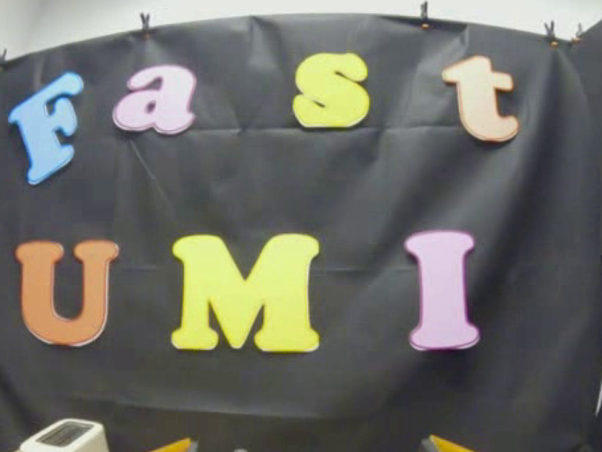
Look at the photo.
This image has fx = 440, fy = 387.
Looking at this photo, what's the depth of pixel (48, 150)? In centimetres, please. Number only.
113.8

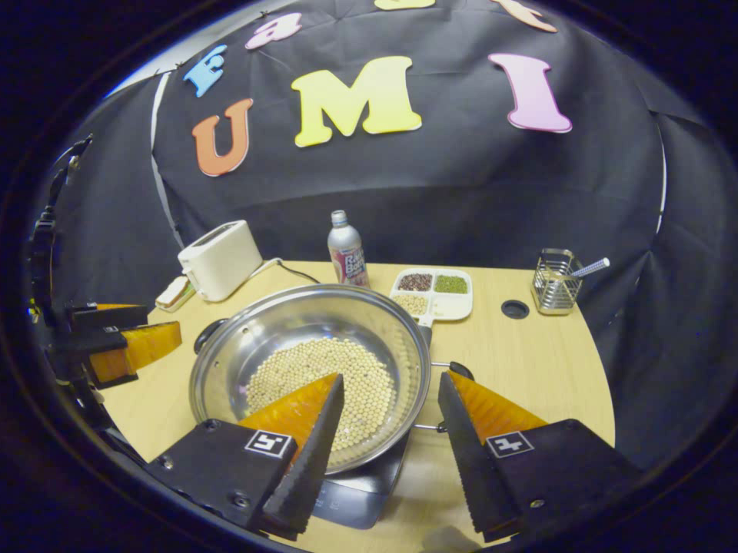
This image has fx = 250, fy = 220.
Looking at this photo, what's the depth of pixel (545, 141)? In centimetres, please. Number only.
39.1

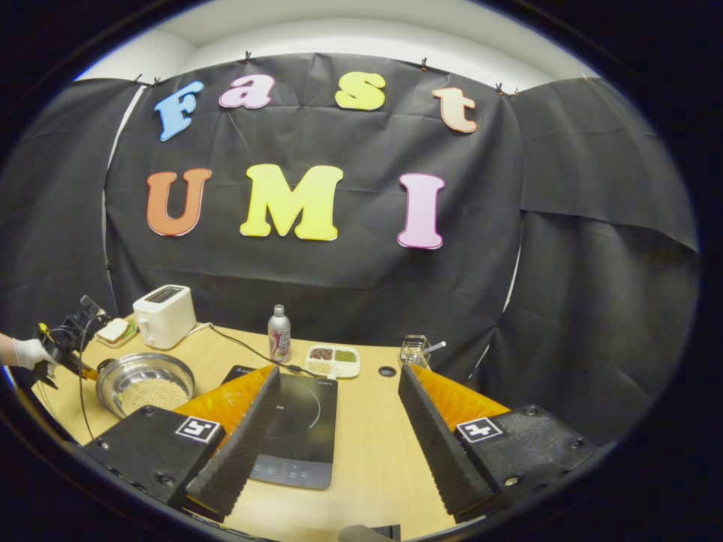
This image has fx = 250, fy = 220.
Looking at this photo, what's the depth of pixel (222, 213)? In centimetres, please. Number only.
75.9

